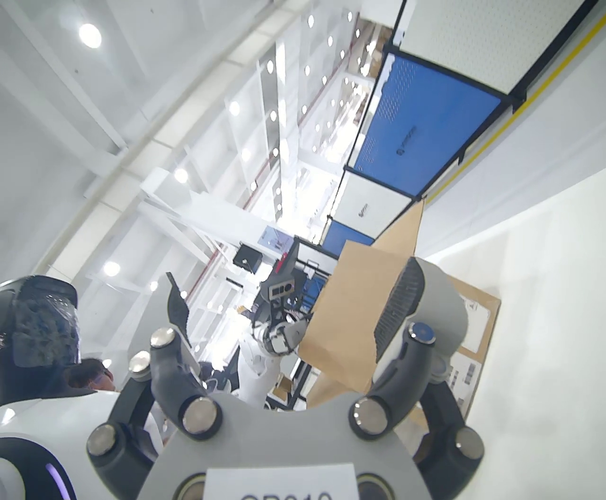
Point 246,220 appears at a camera distance of 4.39 m.
The Euclidean distance from point 477,85 to point 166,97 measures 4.26 m.
In the real scene, point 83,421 and point 493,343 are separated by 0.68 m, point to point.
Between point 83,421 and point 508,369, the greater distance from the camera belongs to point 83,421.
Point 280,15 lies at roughly 4.18 m from the camera.
Relative to the camera, point 477,85 sits at a depth of 1.70 m.
The camera depth at point 166,97 is 3.60 m.
From the lens, point 493,343 is about 0.34 m away.
